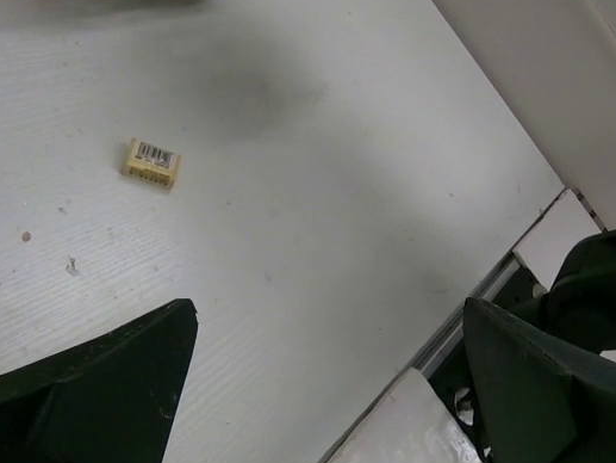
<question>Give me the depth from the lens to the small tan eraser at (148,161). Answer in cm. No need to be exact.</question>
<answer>30</answer>
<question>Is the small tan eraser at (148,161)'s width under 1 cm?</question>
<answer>no</answer>
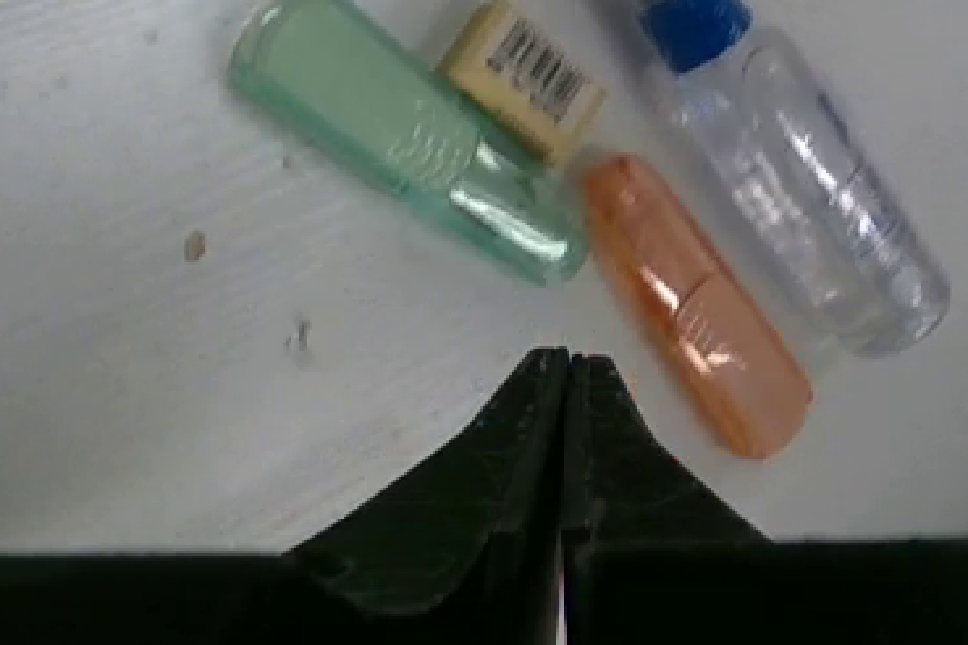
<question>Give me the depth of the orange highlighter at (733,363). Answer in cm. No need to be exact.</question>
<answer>25</answer>
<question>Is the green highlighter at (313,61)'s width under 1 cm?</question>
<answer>no</answer>
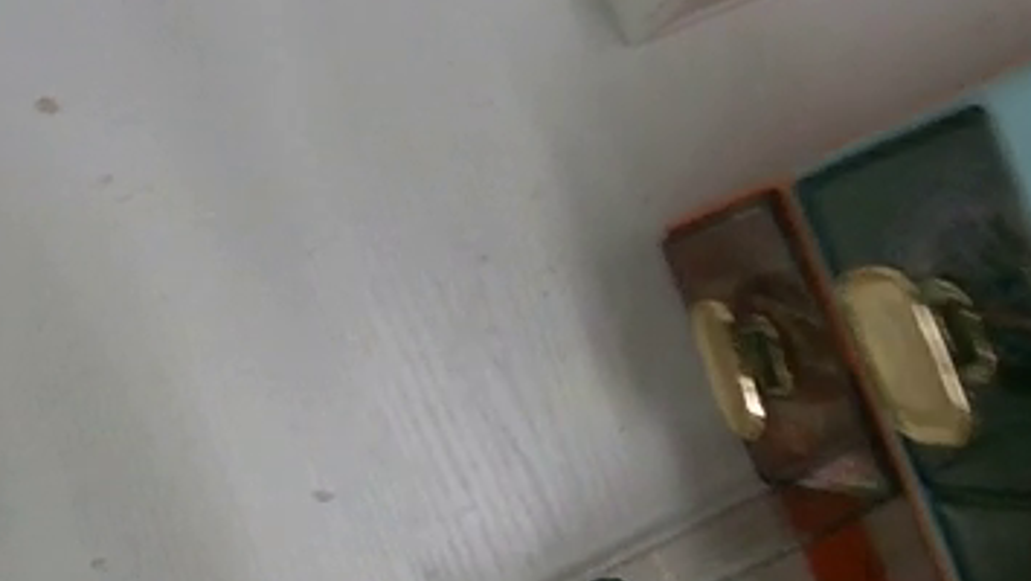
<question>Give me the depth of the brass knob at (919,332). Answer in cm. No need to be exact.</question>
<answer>22</answer>
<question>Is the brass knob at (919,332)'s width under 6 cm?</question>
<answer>yes</answer>
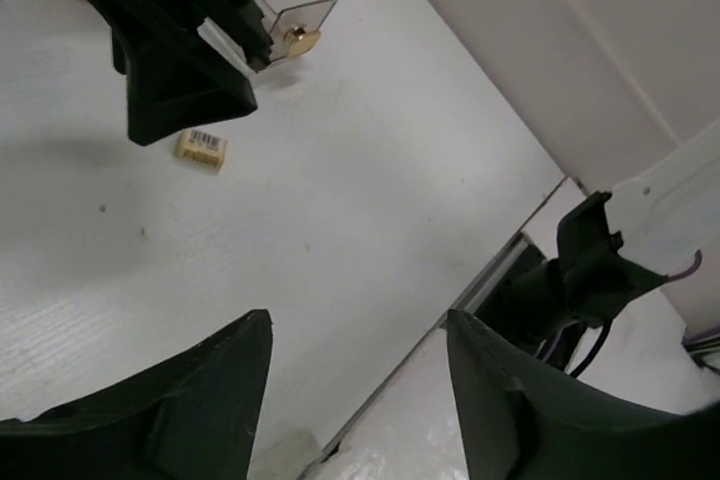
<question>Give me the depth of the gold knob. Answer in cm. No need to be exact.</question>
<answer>44</answer>
